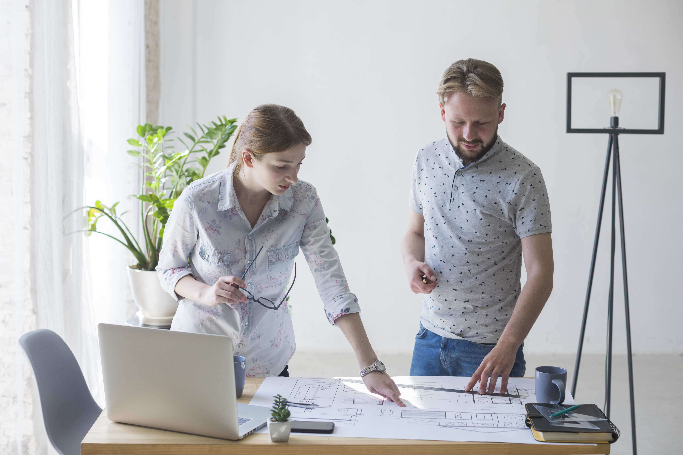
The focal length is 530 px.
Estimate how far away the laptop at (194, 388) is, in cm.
116.3
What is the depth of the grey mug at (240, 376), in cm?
138.0
